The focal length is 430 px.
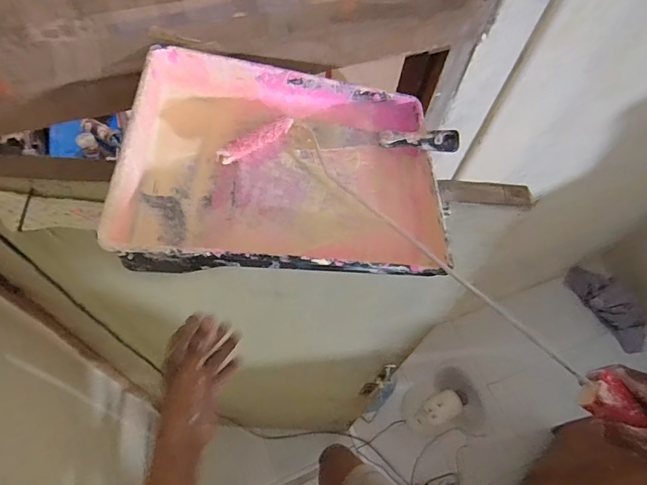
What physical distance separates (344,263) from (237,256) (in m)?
0.10

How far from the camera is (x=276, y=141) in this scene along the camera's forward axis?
0.55m

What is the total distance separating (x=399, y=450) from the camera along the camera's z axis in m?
2.28

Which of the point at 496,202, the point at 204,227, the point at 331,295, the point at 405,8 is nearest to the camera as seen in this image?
the point at 204,227

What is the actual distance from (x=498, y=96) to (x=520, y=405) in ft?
5.71

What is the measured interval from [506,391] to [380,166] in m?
1.95

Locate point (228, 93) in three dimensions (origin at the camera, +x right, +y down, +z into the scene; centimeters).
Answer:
(-12.6, -19.9, 57.6)

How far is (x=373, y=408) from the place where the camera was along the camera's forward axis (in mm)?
2298

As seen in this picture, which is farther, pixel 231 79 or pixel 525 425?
pixel 525 425

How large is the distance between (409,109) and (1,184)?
53.1cm

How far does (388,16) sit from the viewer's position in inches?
26.87

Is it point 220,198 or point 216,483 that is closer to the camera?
point 220,198

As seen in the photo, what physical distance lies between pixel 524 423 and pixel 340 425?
0.90 meters

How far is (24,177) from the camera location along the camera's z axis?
532 mm

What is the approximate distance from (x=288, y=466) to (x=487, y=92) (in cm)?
203.1

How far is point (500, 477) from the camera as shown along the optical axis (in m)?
2.16

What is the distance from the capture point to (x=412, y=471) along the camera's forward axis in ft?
7.41

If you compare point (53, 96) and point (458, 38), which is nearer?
point (53, 96)

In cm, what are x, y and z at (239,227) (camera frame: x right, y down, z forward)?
(-9.2, -1.7, 47.5)

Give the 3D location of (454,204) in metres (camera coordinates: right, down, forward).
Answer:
(0.167, -0.048, 0.550)

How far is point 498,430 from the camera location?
7.094 ft

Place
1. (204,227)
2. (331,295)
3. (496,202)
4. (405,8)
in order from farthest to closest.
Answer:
(331,295) → (405,8) → (496,202) → (204,227)

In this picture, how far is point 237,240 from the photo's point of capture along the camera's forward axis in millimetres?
469
